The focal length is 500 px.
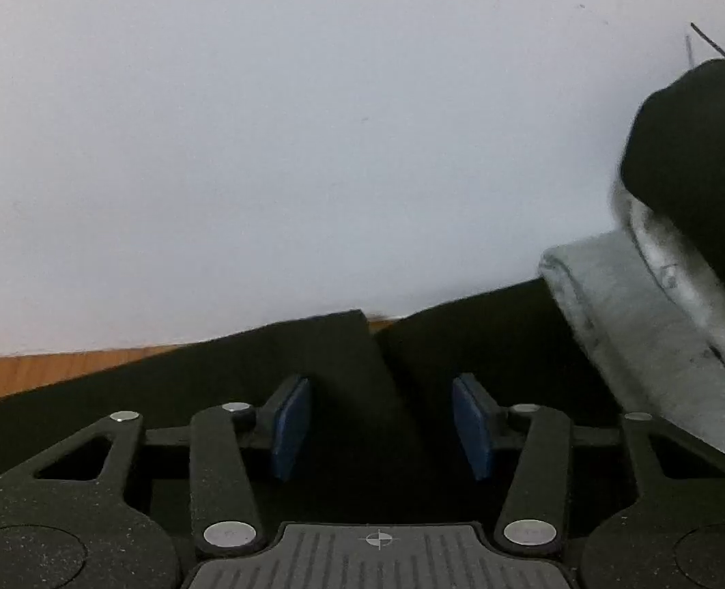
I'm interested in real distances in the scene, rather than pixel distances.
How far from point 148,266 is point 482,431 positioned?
0.442 ft

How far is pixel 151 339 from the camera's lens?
201mm

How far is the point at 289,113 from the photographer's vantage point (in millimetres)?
151

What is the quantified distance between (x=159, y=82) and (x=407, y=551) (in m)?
0.139

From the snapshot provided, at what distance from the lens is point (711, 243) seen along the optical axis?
0.132 metres

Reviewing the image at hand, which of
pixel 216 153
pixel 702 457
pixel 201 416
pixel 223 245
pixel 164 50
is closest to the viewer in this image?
pixel 702 457

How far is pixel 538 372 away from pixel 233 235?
11.7 centimetres

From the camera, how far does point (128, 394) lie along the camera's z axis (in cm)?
16.2

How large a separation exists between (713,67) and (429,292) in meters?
0.143

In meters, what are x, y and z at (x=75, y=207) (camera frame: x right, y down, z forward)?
(-0.100, -0.029, 0.156)

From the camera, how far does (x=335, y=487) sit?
132 millimetres

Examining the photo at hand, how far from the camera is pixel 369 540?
5.6cm

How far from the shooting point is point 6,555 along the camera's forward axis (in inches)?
1.76

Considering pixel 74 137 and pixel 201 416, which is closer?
pixel 201 416

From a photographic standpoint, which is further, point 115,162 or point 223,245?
point 223,245

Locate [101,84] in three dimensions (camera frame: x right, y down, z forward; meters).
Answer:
(-0.080, -0.062, 0.131)

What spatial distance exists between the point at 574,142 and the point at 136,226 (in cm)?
16.3

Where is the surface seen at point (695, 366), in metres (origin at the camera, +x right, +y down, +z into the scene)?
(0.105, 0.025, 0.137)

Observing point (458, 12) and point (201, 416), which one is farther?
point (458, 12)

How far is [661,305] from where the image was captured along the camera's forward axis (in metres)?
0.158

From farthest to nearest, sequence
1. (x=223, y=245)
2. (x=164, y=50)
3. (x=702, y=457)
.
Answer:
(x=223, y=245), (x=164, y=50), (x=702, y=457)

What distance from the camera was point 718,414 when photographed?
12.3 centimetres

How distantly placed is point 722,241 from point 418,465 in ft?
0.365
